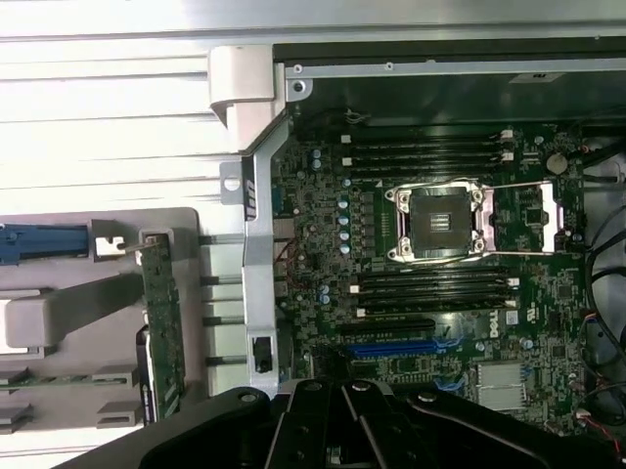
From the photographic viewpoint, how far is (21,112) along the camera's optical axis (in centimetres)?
36.7

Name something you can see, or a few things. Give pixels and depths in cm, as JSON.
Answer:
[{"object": "card", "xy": [162, 323], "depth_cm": 31.4}, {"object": "motherboard", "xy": [322, 294], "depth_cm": 35.8}]

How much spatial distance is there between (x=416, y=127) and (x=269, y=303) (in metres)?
0.234

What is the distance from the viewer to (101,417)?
354 millimetres

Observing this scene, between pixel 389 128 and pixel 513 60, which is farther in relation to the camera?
pixel 389 128

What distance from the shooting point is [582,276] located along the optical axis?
368mm

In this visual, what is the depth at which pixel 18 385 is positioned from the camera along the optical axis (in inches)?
13.56

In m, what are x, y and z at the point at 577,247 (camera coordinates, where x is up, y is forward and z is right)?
(-0.008, 0.365, 0.254)

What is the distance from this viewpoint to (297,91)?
0.210 m

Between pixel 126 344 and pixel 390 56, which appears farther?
pixel 126 344

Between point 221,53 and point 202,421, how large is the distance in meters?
0.185

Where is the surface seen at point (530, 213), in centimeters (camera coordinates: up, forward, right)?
(2.4, 36.4, 20.8)

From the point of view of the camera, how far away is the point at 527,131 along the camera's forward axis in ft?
1.184

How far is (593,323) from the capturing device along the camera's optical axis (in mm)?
371

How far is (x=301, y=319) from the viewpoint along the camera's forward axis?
1.180ft

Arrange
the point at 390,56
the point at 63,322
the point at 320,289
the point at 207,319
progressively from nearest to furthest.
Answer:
1. the point at 390,56
2. the point at 63,322
3. the point at 320,289
4. the point at 207,319

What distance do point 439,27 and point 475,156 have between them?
13.1 cm

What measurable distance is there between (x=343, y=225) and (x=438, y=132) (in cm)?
12.3
